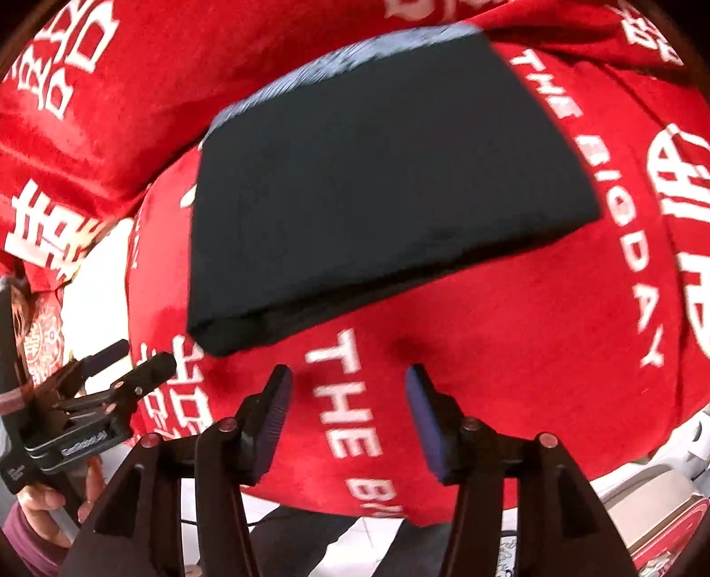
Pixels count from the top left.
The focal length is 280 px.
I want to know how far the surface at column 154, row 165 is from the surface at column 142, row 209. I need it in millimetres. Roughly 93 mm
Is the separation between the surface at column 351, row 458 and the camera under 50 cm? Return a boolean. True
